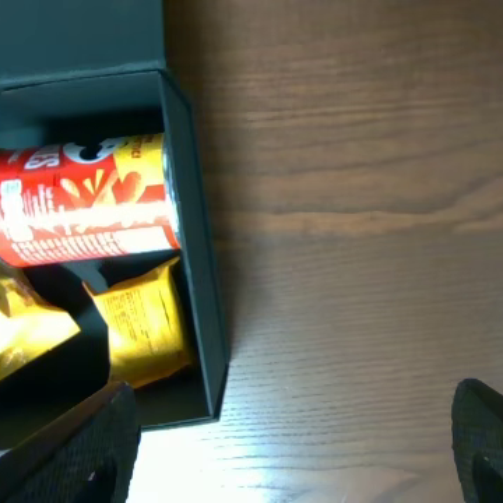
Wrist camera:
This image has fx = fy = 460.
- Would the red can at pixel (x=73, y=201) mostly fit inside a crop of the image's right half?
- No.
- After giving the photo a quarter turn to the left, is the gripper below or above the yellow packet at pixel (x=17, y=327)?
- Above.
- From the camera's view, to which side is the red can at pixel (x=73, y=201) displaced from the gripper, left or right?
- Left.
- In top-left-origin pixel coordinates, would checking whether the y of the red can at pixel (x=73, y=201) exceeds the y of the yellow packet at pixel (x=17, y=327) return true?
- No.
